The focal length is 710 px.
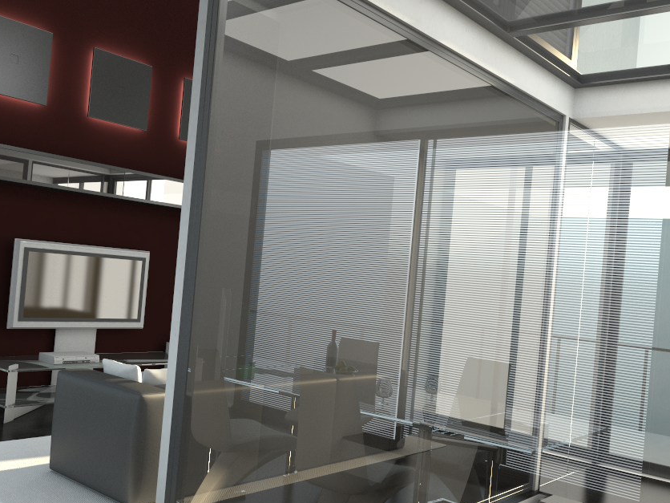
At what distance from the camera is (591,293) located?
5.40 ft

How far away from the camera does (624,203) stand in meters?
1.62

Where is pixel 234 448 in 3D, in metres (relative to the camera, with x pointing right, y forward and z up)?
(-0.34, 2.36, -0.66)

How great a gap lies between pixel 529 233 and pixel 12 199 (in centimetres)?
579

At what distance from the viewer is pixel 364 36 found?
2.14m

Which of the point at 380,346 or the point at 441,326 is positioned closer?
the point at 441,326

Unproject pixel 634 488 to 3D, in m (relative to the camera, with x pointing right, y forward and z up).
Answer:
(0.65, 1.55, -0.52)

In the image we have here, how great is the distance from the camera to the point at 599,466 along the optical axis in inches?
63.1

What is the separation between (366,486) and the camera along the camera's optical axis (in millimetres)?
2001

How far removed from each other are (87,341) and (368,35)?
18.6 ft

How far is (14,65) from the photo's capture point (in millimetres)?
6333

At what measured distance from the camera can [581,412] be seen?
1636 millimetres

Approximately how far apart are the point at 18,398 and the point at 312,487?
4687 mm

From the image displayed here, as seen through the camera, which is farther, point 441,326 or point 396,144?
point 396,144

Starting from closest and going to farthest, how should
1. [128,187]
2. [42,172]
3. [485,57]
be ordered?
[485,57] → [42,172] → [128,187]

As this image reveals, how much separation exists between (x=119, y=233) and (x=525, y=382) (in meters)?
6.19

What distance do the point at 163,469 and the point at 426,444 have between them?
115cm

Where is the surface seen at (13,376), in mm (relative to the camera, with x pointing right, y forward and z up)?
(-2618, 5714, -1017)

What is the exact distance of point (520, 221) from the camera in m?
1.77

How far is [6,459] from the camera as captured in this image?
15.3ft

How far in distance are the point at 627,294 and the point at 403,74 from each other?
0.87 m

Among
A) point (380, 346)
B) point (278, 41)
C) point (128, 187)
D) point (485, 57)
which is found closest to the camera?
point (485, 57)

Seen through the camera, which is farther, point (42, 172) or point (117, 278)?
point (117, 278)
